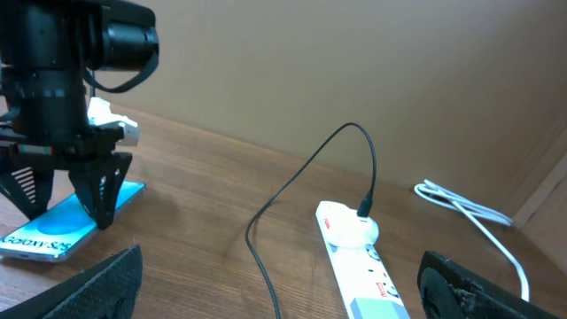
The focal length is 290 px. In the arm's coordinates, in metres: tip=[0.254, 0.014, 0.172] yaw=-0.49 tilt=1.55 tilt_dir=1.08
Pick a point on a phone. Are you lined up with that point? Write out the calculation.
Phone: pixel (46, 240)
Going straight down, the gripper lands: below the image
Gap right in the image ~ -0.181 m
Gap up in the image ~ 0.133 m
Image right, in the arm's axes = (cos(yaw), sin(yaw)) = (cos(-0.49), sin(-0.49)) = (0.882, -0.471)
Image up, in the arm's axes = (-sin(yaw), cos(yaw)) = (0.471, 0.882)
Move = gap right * image right + gap up * image up = -0.181 * (0.882, -0.471) + 0.133 * (0.471, 0.882) = (-0.097, 0.203) m
Target = tip + move = (0.254, 0.014) + (-0.097, 0.203) = (0.157, 0.217) m
Length of the move = sqrt((-0.097)**2 + 0.203**2) = 0.225 m
Lined up (within 0.02 m)? 0.225 >= 0.02, so no
